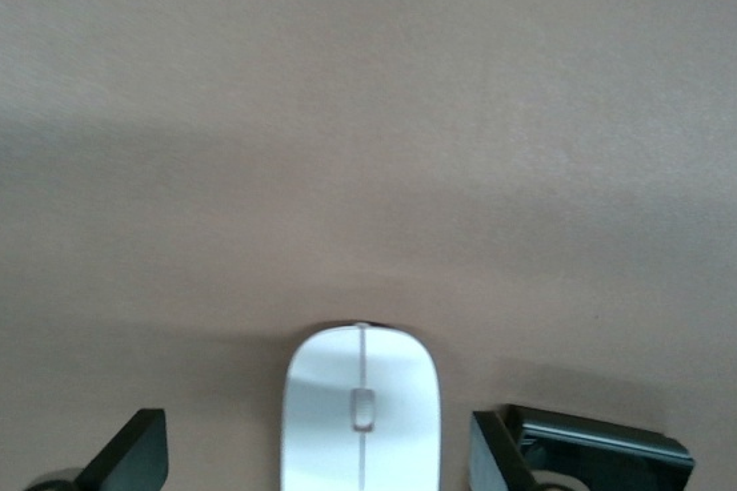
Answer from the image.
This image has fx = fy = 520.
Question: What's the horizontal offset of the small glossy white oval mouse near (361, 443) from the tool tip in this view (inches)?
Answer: Right: 0.6in.

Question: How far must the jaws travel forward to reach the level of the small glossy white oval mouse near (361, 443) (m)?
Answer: 0.017m.

